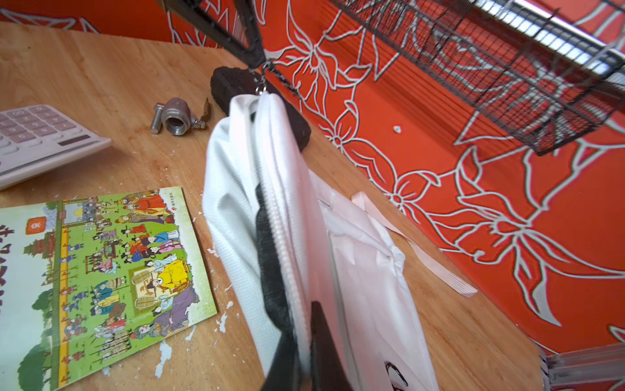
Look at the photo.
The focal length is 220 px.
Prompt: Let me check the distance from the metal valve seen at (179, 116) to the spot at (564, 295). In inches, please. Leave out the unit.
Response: 32

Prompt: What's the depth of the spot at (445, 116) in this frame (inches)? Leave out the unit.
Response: 19

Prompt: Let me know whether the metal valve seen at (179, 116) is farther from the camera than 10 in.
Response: yes

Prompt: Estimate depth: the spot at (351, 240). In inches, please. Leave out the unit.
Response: 14

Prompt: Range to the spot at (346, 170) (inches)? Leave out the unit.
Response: 23

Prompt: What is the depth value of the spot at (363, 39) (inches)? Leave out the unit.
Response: 21

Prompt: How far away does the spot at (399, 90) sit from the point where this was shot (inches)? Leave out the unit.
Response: 21

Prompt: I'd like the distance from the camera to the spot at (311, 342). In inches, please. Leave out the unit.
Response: 3

